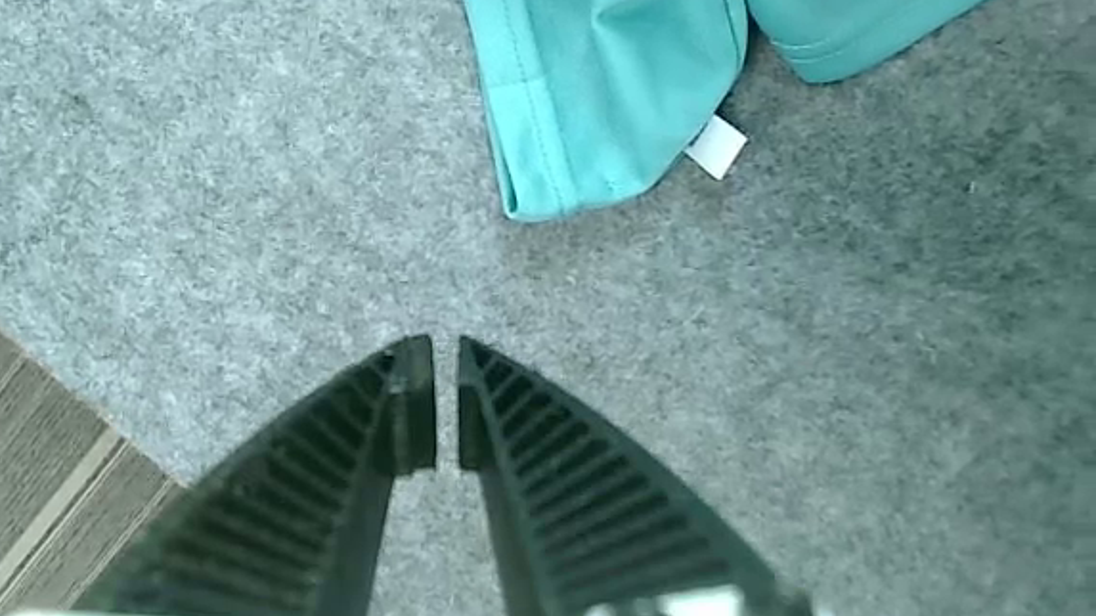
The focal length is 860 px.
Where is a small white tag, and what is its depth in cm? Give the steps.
Position in the image: (720, 144)
Endpoints: (702, 166), (733, 127)
Apparent size = √((733 − 702)² + (166 − 127)²) = 50 px
Real size ≈ 1.3 cm
Depth = focal length × real size / apparent size = 860 × 1.3 / 50 = 22.4 cm
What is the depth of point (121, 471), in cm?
106.6
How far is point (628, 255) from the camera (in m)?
0.26
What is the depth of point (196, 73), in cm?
26.6
